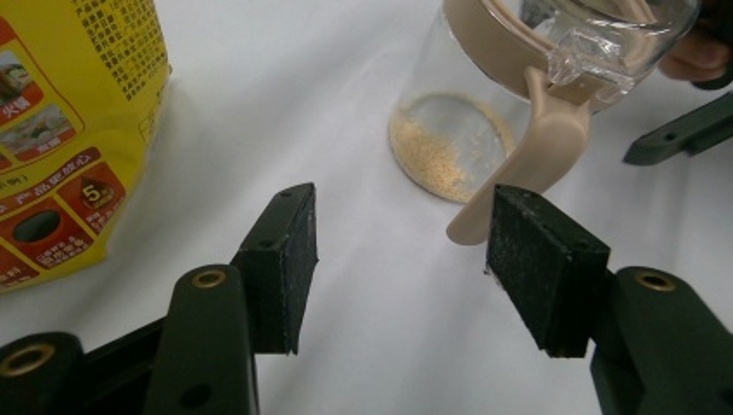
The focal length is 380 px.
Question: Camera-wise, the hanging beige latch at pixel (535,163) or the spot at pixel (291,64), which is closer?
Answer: The hanging beige latch at pixel (535,163).

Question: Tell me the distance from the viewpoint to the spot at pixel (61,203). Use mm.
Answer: About 120mm.

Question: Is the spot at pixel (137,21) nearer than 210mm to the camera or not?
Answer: Yep.

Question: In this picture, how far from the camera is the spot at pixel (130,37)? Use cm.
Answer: About 11cm.

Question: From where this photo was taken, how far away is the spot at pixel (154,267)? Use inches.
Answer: About 6in.

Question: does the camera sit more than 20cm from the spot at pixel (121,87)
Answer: Nope.

